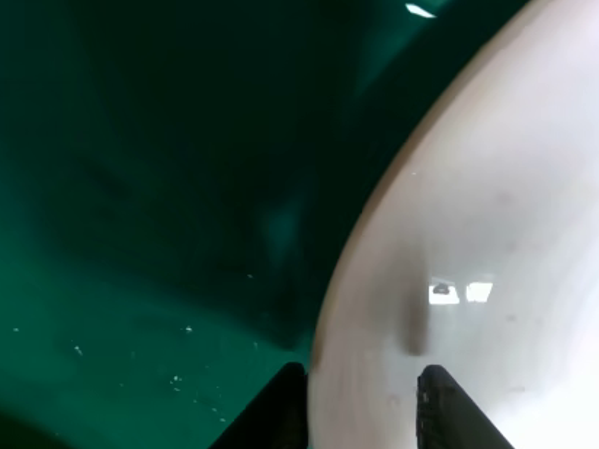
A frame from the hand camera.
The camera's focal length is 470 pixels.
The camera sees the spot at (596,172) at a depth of 3.1 inches.
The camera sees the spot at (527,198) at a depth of 3.2 inches.
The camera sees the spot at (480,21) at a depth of 2.8 inches.
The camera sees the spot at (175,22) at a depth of 3.0 inches.
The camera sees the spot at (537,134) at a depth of 3.0 inches.
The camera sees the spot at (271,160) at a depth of 3.4 inches.
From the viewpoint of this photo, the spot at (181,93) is 3.2 inches away.
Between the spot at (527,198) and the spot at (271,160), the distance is 1.8 inches.
